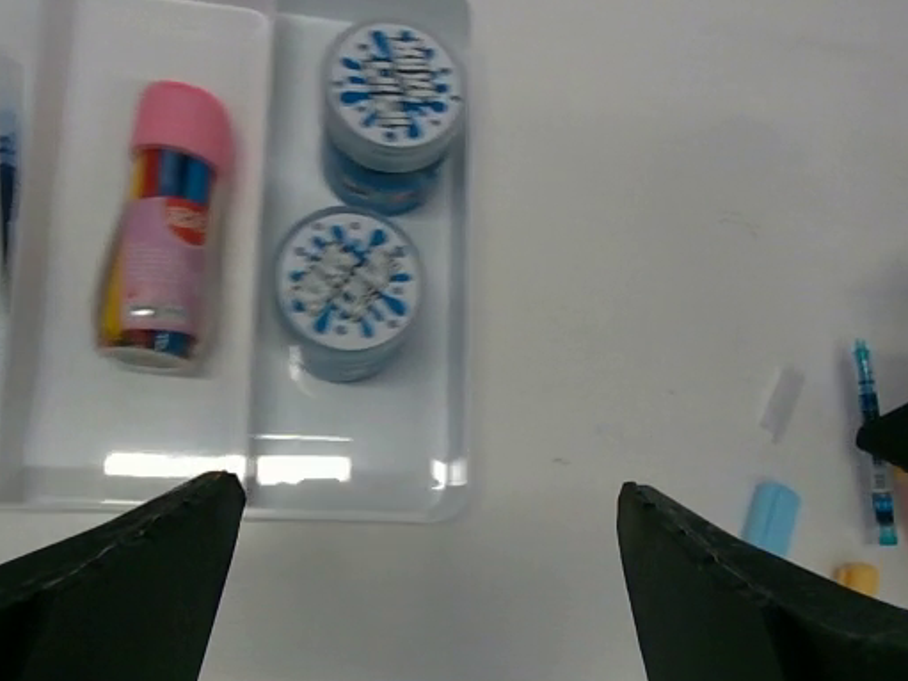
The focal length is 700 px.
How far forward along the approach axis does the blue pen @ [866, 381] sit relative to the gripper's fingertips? 19.5 centimetres
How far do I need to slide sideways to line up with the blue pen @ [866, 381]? 24.8 centimetres to the right
